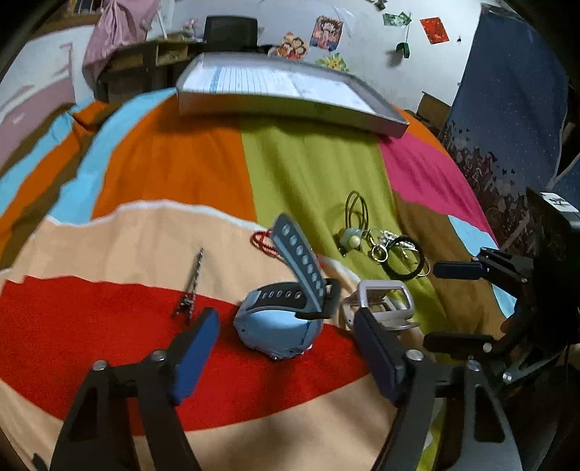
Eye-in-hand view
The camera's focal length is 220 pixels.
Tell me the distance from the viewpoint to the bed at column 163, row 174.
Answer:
20.3 cm
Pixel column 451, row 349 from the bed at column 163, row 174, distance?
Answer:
30.7 cm
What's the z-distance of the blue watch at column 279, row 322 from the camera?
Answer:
13.7 cm
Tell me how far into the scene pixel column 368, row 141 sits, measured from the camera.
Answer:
29.6 cm
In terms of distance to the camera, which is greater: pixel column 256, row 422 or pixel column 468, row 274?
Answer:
pixel column 468, row 274
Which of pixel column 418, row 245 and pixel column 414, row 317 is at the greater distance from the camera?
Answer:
pixel column 418, row 245
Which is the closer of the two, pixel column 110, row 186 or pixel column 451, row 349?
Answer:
pixel column 451, row 349
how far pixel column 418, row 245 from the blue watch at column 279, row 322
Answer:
20.4 cm
